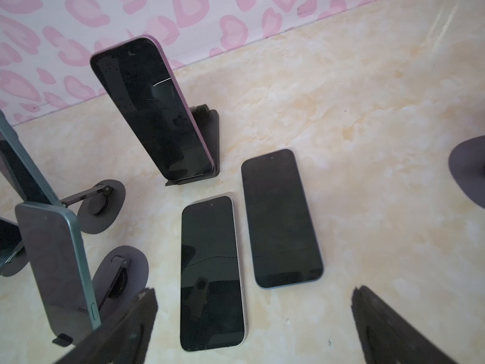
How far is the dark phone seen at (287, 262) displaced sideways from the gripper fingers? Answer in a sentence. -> To line the gripper up with the dark phone seen at (287, 262), it needs to move 3.8 centimeters to the right.
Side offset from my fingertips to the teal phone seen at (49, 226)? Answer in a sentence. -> The sideways correction needed to align the end effector with the teal phone seen at (49, 226) is 17.4 centimeters to the left.
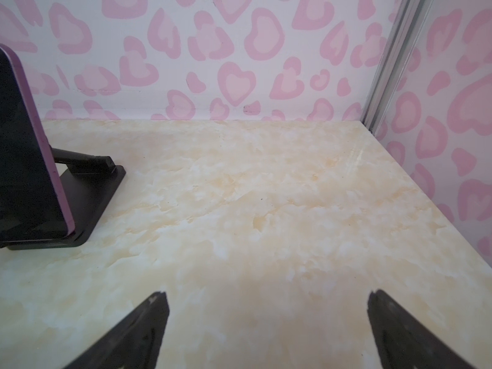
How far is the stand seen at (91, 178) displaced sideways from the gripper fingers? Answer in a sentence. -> To line the gripper up with the stand seen at (91, 178), it needs to move 21.9 centimeters to the left.
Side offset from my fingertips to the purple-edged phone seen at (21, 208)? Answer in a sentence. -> The sideways correction needed to align the end effector with the purple-edged phone is 20.8 centimeters to the left.
